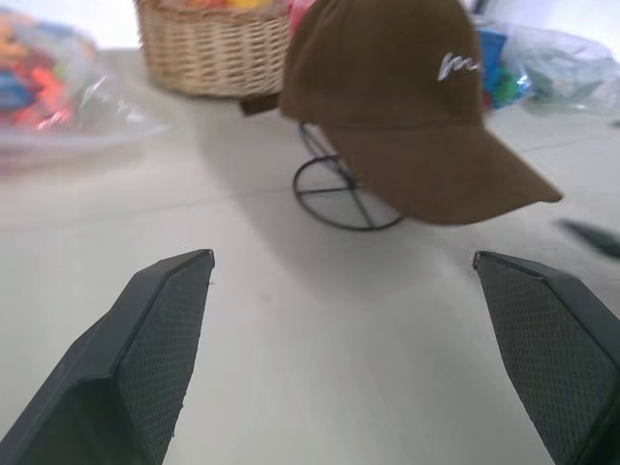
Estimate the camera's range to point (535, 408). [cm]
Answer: It's 7.4 cm away.
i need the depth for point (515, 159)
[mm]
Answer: 280 mm, roughly.
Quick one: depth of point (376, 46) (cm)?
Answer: Looks like 28.0 cm.
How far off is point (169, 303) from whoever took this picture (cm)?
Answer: 7.3 cm from the camera.
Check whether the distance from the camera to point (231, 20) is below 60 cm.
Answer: Yes
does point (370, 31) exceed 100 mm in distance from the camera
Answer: Yes
